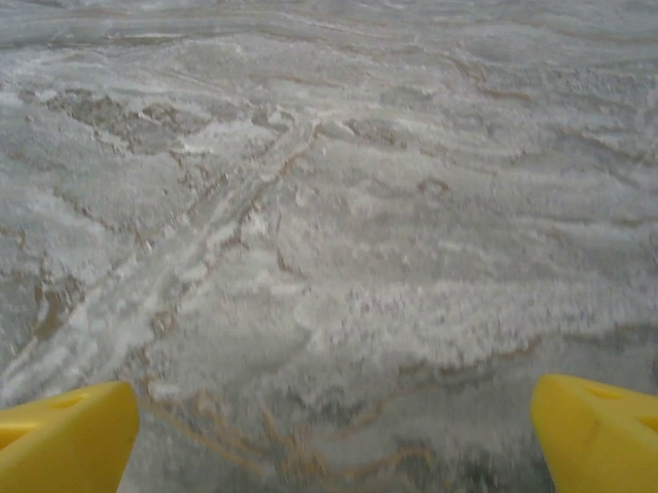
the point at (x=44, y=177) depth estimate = 22.0 centimetres
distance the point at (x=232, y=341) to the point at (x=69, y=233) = 10.7 centimetres
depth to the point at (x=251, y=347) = 15.2 centimetres
